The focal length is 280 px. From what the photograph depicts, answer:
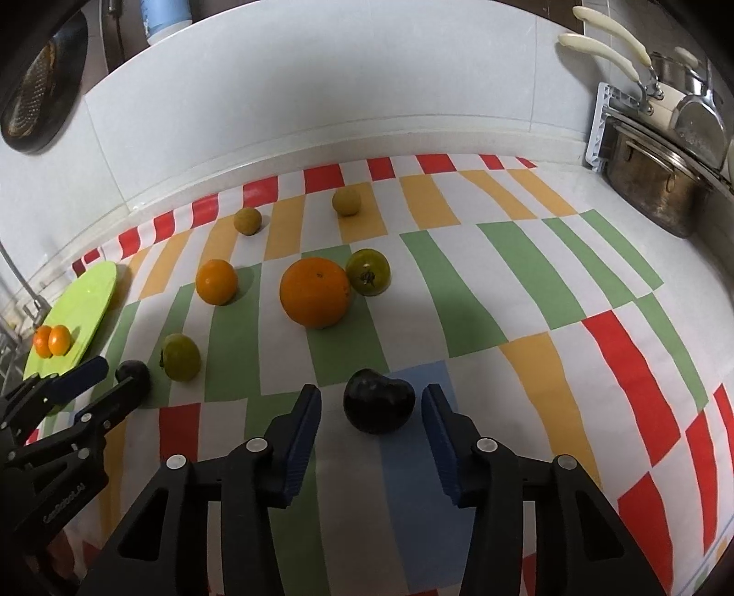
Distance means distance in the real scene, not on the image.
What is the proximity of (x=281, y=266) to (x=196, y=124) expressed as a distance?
0.226 meters

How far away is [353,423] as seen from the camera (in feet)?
0.376

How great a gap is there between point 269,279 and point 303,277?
64 mm

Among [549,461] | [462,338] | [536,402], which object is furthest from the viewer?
[462,338]

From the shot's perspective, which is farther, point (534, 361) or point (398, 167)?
point (398, 167)

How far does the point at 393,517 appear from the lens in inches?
3.80

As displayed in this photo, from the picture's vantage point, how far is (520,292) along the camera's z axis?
16.9cm

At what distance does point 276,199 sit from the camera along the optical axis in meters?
0.282

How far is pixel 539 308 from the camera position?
15.9 centimetres

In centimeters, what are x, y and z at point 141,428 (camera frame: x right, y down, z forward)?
(-14.7, 7.2, 12.5)

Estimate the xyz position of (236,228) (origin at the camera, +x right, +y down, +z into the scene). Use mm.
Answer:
(-127, -82, 236)

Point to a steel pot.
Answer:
(656, 183)

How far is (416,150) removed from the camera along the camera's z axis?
0.298 m

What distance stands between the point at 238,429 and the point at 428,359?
10.7 cm

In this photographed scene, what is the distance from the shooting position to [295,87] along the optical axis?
226 mm

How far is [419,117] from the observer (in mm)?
281

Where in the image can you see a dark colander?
(41,87)

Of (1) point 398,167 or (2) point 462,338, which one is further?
(1) point 398,167

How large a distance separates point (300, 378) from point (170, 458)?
0.086 m
